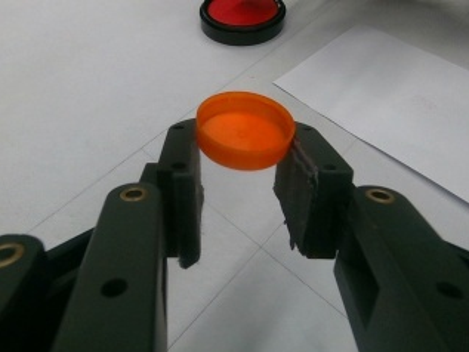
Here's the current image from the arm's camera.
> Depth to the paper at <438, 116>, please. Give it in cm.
19.5 centimetres
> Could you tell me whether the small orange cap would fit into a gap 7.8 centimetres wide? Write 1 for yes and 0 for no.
1
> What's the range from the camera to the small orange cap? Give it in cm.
11.6 centimetres
